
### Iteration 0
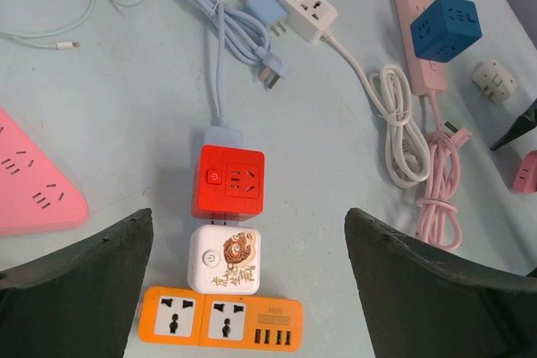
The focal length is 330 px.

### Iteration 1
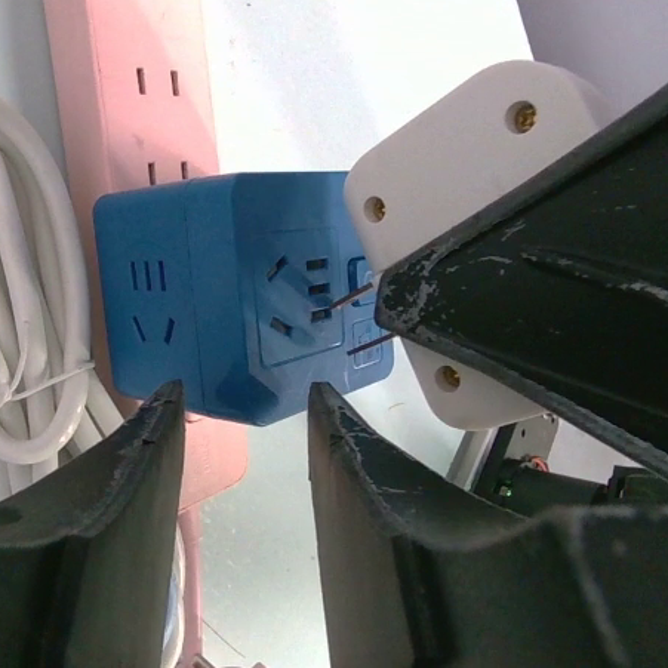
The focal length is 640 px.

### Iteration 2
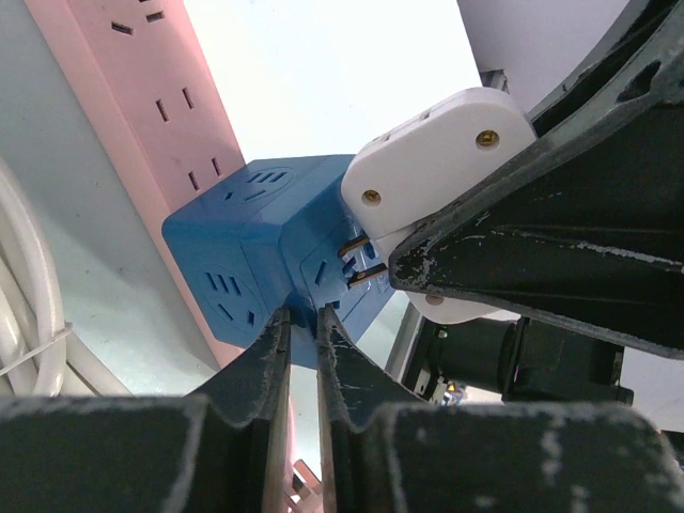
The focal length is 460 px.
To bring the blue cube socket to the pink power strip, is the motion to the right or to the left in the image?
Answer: left
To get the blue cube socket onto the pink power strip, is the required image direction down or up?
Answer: up
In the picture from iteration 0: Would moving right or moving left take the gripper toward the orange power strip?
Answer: left
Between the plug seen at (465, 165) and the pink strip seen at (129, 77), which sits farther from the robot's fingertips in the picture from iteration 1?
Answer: pink strip
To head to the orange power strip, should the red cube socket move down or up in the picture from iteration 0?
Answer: down
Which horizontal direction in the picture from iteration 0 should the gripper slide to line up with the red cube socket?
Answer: left
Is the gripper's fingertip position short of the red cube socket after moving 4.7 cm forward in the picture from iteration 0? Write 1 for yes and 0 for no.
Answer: 1
